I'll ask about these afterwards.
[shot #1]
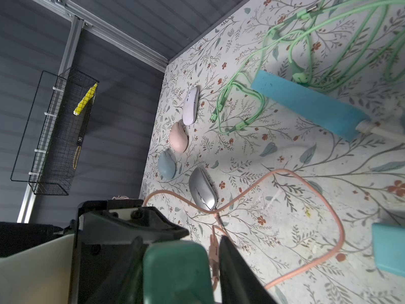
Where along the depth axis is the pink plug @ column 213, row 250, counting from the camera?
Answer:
Approximately 0.364 meters.
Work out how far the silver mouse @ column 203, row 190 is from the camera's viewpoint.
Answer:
Roughly 0.400 meters from the viewpoint.
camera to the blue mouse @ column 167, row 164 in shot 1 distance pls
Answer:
The blue mouse @ column 167, row 164 in shot 1 sits about 0.536 meters away.
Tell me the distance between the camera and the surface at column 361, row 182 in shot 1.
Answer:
Somewhere near 0.225 meters.
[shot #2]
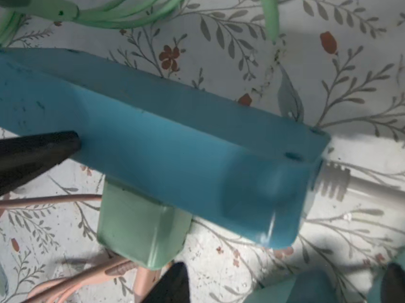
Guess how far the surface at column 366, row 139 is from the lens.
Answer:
Looks like 0.131 meters.
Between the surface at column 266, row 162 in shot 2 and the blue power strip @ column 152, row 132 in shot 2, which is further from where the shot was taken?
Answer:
My answer is the blue power strip @ column 152, row 132 in shot 2.
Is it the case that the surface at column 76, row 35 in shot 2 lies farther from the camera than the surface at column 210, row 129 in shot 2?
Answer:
Yes.
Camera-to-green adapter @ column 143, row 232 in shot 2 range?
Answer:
Maybe 0.169 meters.
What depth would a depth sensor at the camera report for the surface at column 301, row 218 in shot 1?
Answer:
0.262 meters.
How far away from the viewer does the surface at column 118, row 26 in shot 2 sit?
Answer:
Estimated at 0.189 meters.
